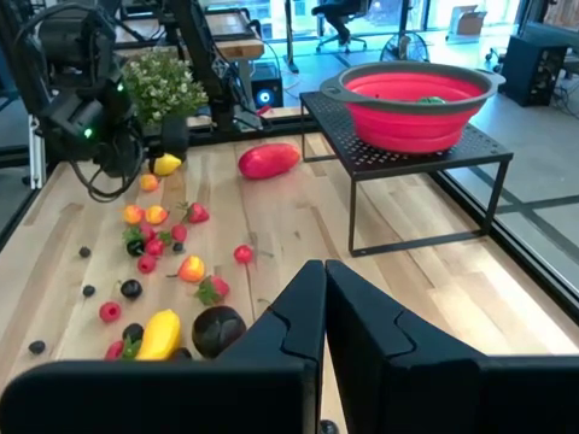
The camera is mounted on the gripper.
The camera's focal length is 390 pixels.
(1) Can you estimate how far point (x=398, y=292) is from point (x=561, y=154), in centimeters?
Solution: Around 263.9 cm.
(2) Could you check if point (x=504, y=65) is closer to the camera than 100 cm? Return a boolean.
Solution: False
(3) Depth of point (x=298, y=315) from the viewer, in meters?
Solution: It's roughly 0.072 m from the lens.
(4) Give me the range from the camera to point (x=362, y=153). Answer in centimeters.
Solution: Around 50.8 cm.
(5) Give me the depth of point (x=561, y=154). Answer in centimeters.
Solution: Around 250.7 cm.
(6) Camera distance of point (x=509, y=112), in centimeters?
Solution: 309.6 cm or so.
